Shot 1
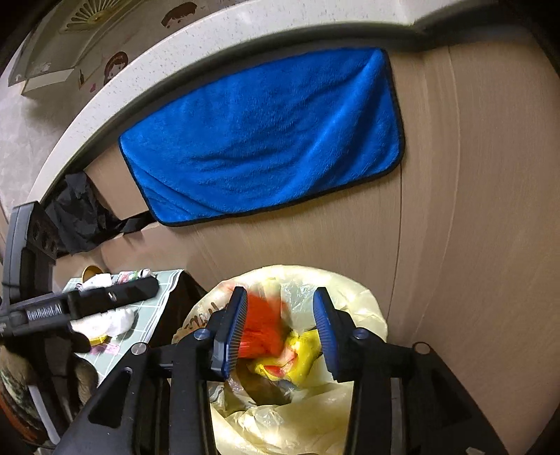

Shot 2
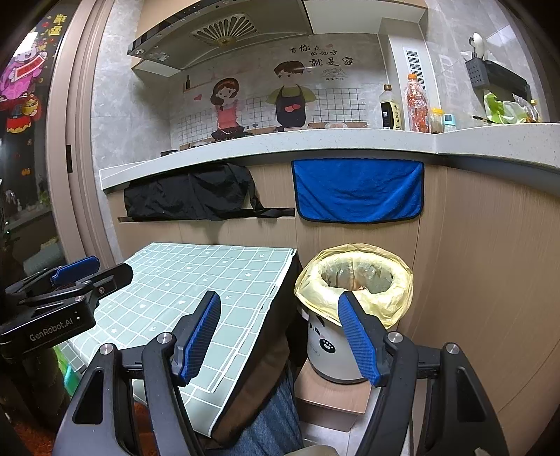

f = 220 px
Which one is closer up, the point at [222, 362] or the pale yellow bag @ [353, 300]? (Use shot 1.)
The point at [222, 362]
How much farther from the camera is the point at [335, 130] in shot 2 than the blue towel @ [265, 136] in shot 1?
10.2 in
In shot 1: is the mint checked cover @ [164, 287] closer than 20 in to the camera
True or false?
True
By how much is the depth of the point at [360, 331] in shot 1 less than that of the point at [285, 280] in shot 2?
16.7 in
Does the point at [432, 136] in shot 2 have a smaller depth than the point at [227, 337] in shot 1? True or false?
False
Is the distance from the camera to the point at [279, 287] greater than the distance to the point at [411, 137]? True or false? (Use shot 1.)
True
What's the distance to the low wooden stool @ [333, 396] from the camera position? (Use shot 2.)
17.1 in
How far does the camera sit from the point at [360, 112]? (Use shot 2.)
35.9 in
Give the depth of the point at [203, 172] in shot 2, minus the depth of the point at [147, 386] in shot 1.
23.0 in
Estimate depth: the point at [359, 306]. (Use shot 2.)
3.9 in
